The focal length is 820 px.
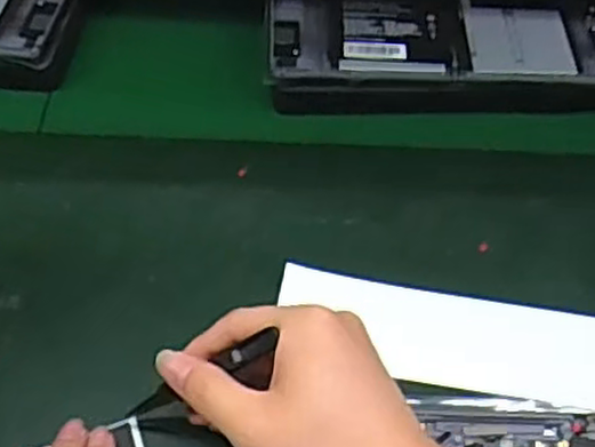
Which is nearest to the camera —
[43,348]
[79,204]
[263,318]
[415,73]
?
[263,318]

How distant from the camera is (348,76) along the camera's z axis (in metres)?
0.55

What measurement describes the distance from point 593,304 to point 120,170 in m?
0.30

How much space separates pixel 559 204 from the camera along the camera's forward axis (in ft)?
1.70

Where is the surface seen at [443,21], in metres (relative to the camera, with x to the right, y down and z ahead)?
(0.105, -0.146, 0.587)

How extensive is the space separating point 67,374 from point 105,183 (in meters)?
0.12

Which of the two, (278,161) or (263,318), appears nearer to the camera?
(263,318)

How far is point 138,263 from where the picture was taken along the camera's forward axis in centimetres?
48.0

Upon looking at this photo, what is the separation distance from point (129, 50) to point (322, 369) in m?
0.36

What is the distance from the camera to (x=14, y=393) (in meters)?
0.44

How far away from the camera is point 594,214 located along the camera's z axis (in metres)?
0.51

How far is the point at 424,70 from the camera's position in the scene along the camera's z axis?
558mm

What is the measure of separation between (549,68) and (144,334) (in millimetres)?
327

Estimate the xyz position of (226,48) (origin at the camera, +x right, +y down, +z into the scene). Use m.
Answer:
(-0.052, -0.130, 0.613)

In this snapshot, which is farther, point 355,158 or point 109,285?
point 355,158

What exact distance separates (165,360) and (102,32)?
1.097 ft

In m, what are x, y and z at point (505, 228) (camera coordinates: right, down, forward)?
(0.129, 0.003, 0.503)

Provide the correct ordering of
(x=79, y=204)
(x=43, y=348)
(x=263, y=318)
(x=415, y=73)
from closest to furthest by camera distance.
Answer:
(x=263, y=318) < (x=43, y=348) < (x=79, y=204) < (x=415, y=73)

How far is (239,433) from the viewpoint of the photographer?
338mm

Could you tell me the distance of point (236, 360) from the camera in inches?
14.19

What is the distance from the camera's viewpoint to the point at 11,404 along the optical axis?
0.43 meters

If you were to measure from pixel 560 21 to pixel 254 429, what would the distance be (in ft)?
1.31

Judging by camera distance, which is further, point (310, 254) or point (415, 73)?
point (415, 73)
